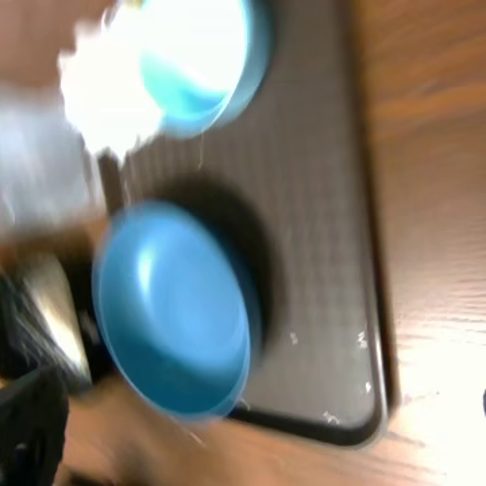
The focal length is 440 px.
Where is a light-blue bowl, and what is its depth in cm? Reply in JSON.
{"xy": [176, 312], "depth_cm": 45.9}
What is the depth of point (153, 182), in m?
0.451
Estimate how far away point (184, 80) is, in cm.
39.5
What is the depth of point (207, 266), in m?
0.424
